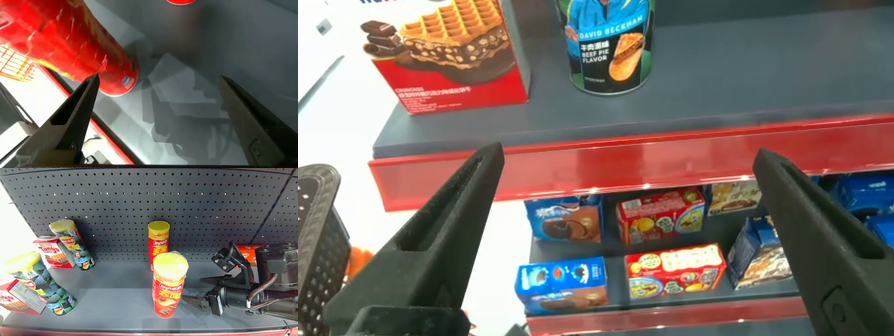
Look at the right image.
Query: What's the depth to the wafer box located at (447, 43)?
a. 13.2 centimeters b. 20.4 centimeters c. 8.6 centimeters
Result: b
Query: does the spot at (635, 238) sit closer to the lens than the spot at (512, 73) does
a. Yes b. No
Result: b
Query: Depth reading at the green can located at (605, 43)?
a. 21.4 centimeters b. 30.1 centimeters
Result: a
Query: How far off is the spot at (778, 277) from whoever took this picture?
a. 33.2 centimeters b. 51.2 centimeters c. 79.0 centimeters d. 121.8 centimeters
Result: b
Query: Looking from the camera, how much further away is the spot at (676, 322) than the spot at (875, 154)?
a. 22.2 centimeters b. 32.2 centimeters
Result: b
